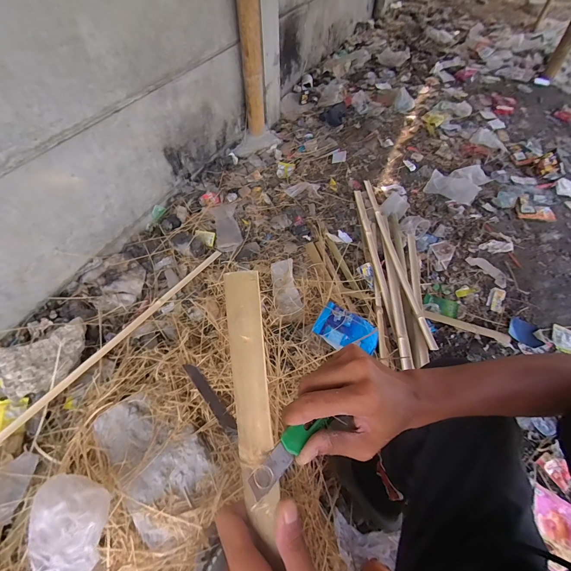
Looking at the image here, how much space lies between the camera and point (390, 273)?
1.098 meters

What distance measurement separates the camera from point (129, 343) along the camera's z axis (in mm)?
960

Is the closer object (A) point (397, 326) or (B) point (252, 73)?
(A) point (397, 326)

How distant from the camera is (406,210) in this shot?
4.283 ft

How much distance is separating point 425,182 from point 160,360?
1322mm

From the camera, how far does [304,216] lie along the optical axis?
132.9 centimetres

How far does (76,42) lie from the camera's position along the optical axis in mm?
819

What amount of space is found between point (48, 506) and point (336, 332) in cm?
74.0

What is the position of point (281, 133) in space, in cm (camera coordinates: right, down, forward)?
(-2.3, -86.2, 169.9)

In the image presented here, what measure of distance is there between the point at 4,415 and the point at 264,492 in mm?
975

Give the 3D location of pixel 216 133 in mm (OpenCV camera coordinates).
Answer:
(-336, -739, 1457)

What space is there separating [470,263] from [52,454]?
1.446 metres

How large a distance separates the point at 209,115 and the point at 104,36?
0.535 metres

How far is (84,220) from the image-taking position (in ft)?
3.371

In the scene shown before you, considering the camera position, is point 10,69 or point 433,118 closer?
point 10,69

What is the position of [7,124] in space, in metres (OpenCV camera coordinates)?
(-0.686, -0.399, 0.742)

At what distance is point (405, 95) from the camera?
1.800m

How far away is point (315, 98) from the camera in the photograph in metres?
1.850

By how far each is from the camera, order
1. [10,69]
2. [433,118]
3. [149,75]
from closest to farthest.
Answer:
[10,69] → [149,75] → [433,118]

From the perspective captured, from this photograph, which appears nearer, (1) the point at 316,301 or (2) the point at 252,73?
(1) the point at 316,301

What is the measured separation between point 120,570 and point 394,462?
0.601 meters

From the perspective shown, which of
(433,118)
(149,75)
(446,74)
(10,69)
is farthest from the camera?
(446,74)

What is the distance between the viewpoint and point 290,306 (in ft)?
3.331
